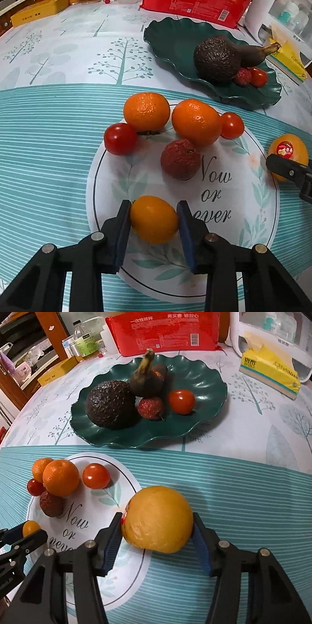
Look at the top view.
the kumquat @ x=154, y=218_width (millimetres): 34
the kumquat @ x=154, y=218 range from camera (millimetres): 101
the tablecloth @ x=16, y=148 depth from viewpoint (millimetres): 132
